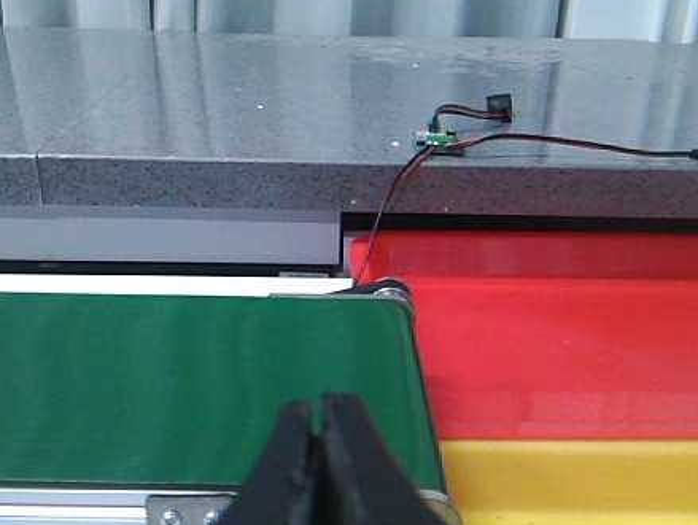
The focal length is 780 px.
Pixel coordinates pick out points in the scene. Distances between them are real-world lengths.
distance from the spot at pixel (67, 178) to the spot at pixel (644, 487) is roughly 41.8 cm
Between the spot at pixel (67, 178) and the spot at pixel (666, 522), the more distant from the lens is the spot at pixel (67, 178).
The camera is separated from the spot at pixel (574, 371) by 49.7 cm.
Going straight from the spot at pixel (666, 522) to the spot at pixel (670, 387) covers 12.8 cm.
